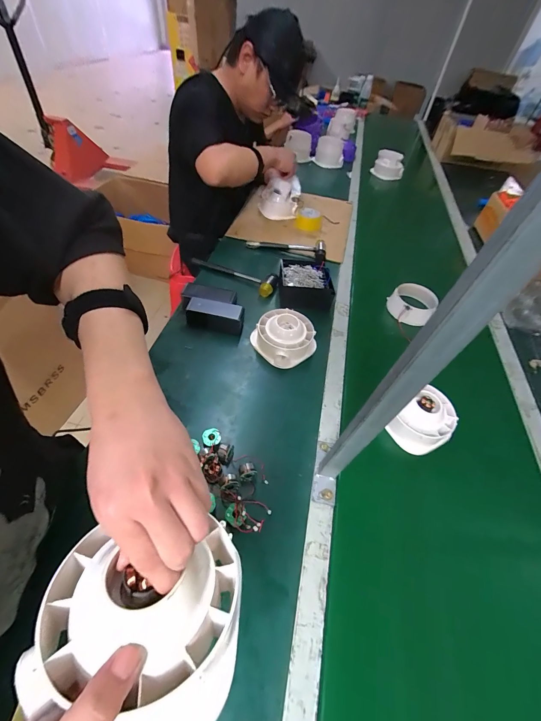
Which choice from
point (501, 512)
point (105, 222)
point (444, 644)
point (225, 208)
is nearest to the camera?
point (105, 222)

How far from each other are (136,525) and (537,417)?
799 mm

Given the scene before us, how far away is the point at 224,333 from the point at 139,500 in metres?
0.553

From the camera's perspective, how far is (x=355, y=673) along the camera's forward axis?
0.440m

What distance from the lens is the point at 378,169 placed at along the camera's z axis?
1447mm

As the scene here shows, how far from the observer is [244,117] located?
0.979 metres

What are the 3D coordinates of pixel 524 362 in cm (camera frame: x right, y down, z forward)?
(64.1, 0.6, 75.4)

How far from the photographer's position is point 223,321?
686 millimetres

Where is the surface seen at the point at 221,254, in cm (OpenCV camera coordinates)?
(-14.1, -30.5, 85.9)

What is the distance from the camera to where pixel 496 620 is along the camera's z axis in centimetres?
45.6

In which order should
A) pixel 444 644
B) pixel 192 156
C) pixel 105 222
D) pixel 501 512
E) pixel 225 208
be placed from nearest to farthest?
pixel 105 222 < pixel 444 644 < pixel 501 512 < pixel 192 156 < pixel 225 208

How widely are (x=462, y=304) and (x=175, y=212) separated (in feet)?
3.908

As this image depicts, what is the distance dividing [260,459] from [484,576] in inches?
16.07

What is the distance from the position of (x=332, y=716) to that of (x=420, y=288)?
34.61 inches

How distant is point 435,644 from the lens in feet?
1.474

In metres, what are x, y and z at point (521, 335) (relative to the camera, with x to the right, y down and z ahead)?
(0.681, -0.068, 0.810)

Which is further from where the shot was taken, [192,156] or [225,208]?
[225,208]

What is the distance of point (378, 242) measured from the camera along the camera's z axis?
1.480m

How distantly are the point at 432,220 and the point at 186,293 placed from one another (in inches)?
47.00

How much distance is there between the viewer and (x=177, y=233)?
120.8 cm

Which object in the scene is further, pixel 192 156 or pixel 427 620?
pixel 192 156

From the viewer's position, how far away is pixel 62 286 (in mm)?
277

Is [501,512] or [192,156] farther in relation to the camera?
[192,156]
